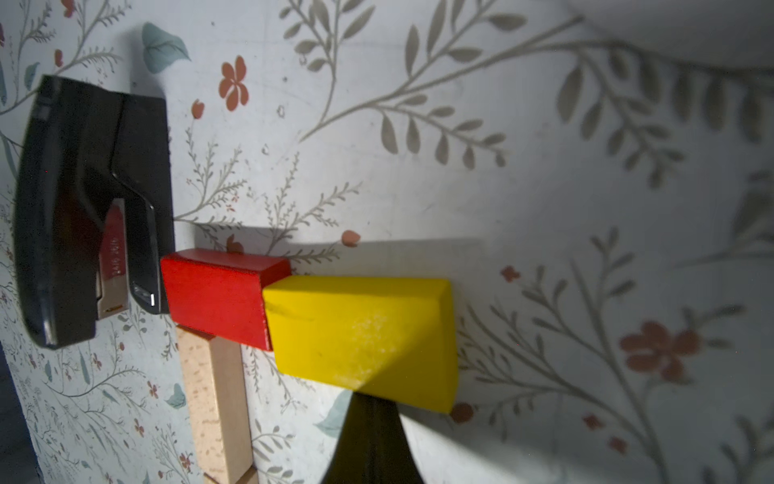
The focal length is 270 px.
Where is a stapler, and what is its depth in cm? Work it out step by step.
Location: (95, 155)
Endpoints: (85, 83), (98, 318)
Span in the image = √((98 − 85)² + (318 − 83)²) = 235 px
Physical span ≈ 9.0 cm
Depth = focal length × physical span / span in the image = 270 × 9.0 / 235 = 10.3 cm
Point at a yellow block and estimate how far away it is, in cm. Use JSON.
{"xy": [361, 333], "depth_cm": 7.5}
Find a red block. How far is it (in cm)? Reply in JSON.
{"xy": [216, 283], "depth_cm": 10.2}
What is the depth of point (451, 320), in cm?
7.7
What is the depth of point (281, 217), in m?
0.102
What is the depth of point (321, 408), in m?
0.113
